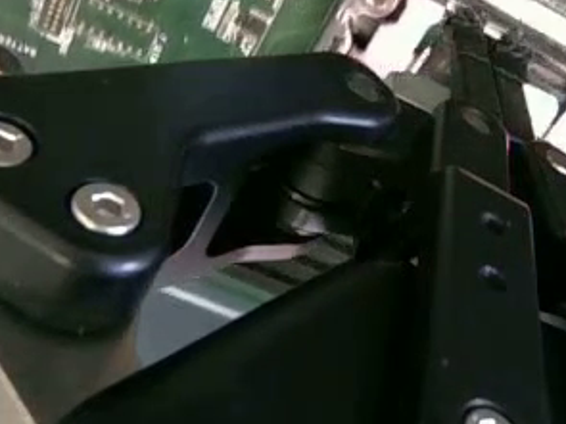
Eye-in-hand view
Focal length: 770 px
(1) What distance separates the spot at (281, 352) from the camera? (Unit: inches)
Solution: 2.9 in
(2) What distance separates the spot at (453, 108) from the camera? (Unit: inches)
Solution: 4.6 in
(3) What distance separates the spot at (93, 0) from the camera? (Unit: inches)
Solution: 7.6 in
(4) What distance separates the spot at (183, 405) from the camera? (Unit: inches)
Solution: 2.6 in
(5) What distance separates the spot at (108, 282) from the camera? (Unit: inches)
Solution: 2.9 in
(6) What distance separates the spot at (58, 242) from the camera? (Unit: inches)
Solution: 2.8 in
